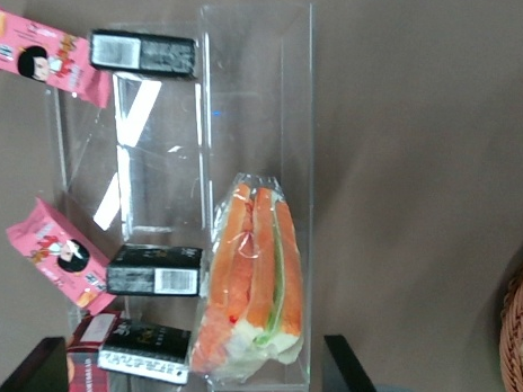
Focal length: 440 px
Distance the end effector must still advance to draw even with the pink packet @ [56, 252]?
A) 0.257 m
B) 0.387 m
A)
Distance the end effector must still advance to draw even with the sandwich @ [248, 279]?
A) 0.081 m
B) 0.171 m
A)
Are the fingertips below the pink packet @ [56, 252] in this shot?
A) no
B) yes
B)
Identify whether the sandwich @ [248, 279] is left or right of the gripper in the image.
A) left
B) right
B)
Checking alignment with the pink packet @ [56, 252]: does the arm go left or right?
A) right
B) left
B)
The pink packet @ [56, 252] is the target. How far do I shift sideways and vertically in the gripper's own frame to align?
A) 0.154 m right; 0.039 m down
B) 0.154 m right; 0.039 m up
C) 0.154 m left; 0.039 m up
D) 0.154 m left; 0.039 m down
D)
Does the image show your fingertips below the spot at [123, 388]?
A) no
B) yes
A)
